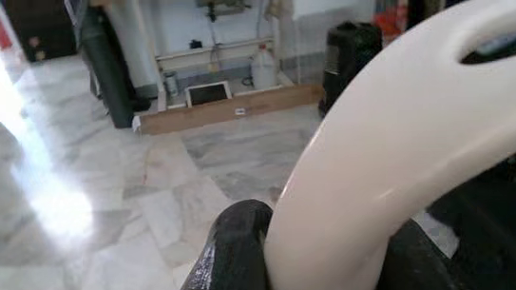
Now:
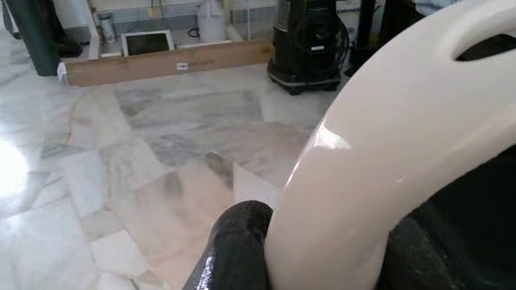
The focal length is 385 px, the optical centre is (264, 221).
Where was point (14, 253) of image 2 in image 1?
[107, 280]
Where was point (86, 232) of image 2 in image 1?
[167, 261]
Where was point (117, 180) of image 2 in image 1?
[190, 214]
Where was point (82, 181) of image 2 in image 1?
[159, 216]
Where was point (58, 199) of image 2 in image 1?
[140, 233]
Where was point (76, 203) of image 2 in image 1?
[156, 235]
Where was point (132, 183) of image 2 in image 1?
[204, 217]
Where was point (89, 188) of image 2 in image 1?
[167, 223]
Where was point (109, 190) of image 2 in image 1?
[184, 224]
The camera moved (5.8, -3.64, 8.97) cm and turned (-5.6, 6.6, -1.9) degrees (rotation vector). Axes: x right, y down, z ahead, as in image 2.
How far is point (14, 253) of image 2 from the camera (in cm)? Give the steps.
Match in image 1: (107, 280)
Lens distortion: small
Corrected for the turn = (107, 280) rotated by (5.6, -6.6, 1.9) degrees = (53, 238)
Disparity in x = 53 - 14 = 39 px
Pixels from centre = 53 - 264 = -211 px
Depth = (focal length * move right - pixels from centre * move ahead) / disparity = (385 * 5.8 - (-211) * 8.97) / 39 = (2233 - (-1892.67)) / 39 = 4125.67 / 39 = 105.8 cm
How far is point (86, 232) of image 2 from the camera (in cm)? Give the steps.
Match in image 1: (167, 261)
Lens distortion: small
Corrected for the turn = (167, 261) rotated by (5.6, -6.6, 1.9) degrees = (118, 220)
Disparity in x = 118 - 86 = 32 px
Pixels from centre = 118 - 264 = -146 px
Depth = (focal length * move right - pixels from centre * move ahead) / disparity = (385 * 5.8 - (-146) * 8.97) / 32 = (2233 - (-1309.62)) / 32 = 3542.62 / 32 = 110.7 cm
